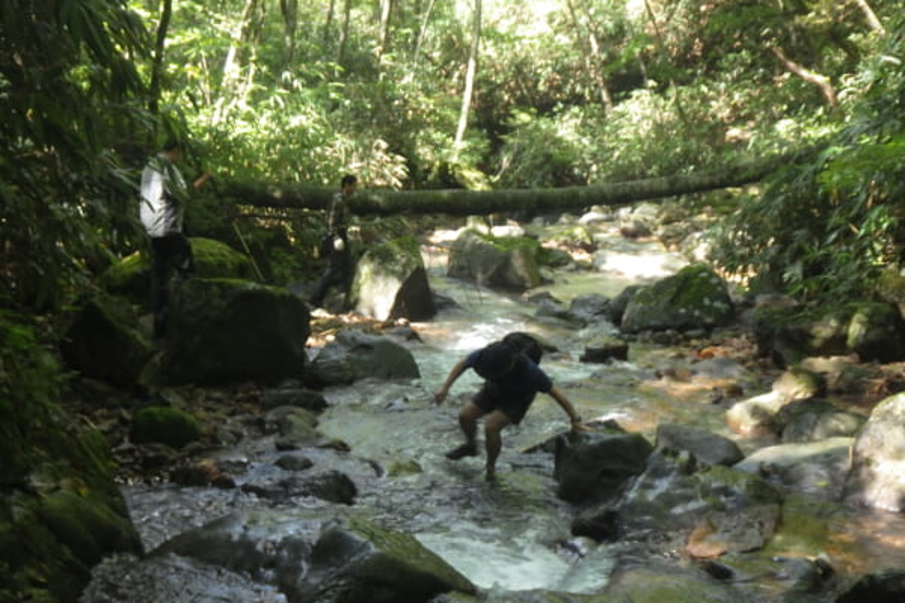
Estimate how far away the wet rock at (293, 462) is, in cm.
594.1
